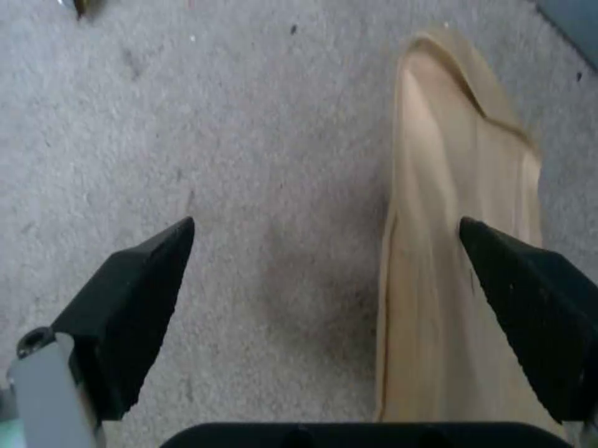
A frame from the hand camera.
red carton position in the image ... red carton not visible
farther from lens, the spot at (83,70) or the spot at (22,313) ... the spot at (83,70)
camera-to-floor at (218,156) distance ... 20 cm
